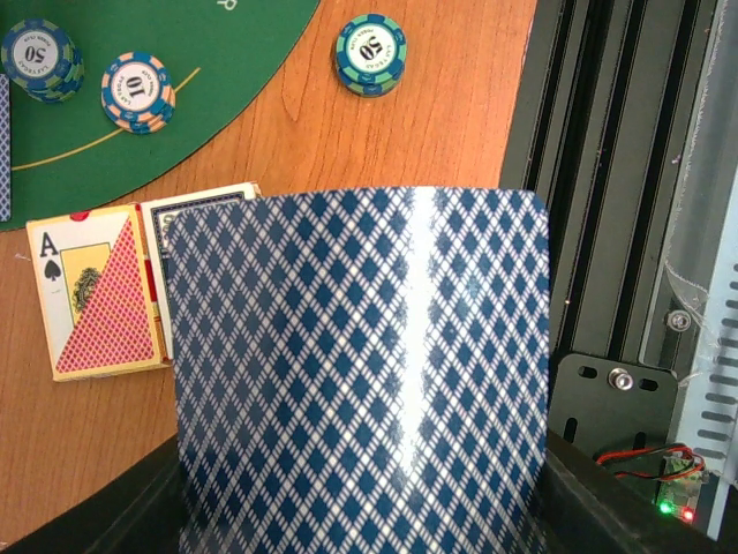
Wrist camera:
What is the longest measurement of the glossy playing card at (104, 328)? I need it in meters.

0.090 m end to end.

I'm wondering whether the glossy playing card at (104, 328) is less wide than 0.031 m.

no

Which sits closer to the camera, the blue lattice-backed playing card at (362, 329) or the blue-and-green striped poker chip at (377, 62), in this frame?

It looks like the blue lattice-backed playing card is nearer.

Give the depth of the glossy playing card at (104, 328) relative to the camera. I need it in meters.

Its depth is about 0.252 m.

